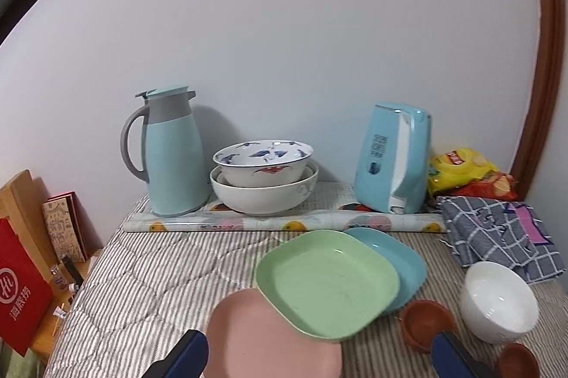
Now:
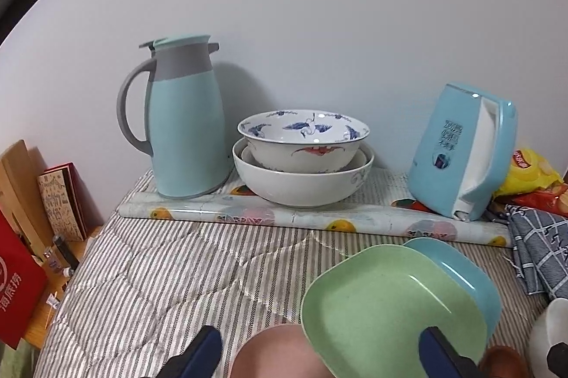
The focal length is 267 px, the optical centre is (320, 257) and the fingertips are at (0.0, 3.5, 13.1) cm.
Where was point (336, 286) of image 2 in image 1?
[282, 260]
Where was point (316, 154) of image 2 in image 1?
[270, 172]
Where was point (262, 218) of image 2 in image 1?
[234, 224]
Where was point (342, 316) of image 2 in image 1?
[288, 280]
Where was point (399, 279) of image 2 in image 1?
[331, 253]
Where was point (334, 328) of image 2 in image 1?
[283, 290]
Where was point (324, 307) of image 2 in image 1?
[274, 275]
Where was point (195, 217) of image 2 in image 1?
[184, 228]
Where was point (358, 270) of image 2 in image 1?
[298, 249]
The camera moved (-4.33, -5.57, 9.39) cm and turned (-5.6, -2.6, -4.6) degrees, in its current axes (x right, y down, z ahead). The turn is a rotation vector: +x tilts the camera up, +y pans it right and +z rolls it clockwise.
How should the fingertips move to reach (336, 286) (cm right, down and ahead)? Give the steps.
Match in image 1: (282, 260)
Lens distortion: small
Corrected for the turn = (282, 260) rotated by (5.6, 2.6, 4.6) degrees = (295, 231)
Parallax in y = 231 − 286 = -55 px
Pixels from centre = 231 − 257 = -26 px
Depth = (focal length × move down − pixels from centre × move ahead) ÷ parallax = (267 × (-5.57) − (-26) × 9.39) ÷ (-55) = (-1487.19 − (-244.14)) ÷ (-55) = -1243.05 ÷ (-55) = 22.6 cm
Right of the camera = (x − centre x) × depth ÷ focal length = (336 − 320) × 22.6 ÷ 267 = 1.4 cm
Down from the camera = (y − centre y) × depth ÷ focal length = (286 − 257) × 22.6 ÷ 267 = 2.5 cm
From the fingertips = (right, down, depth) − fingertips = (1.4, 2.5, 22.6) − (0.0, 3.5, 13.1) = (1.4, -1.0, 9.5) cm
Would the fingertips close on that exact spot? no
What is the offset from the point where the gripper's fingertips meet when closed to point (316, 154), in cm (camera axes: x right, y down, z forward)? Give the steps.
Match in image 1: (270, 172)
Lens distortion: too large to triangulate
Depth ≈ 28.8 cm
Right of the camera ≈ -0.4 cm
Down from the camera ≈ -11.7 cm
From the fingertips = (right, down, depth) − fingertips = (-0.4, -11.7, 28.8) − (0.0, 3.5, 13.1) = (-0.4, -15.2, 15.7) cm
Would the fingertips close on that exact spot? no
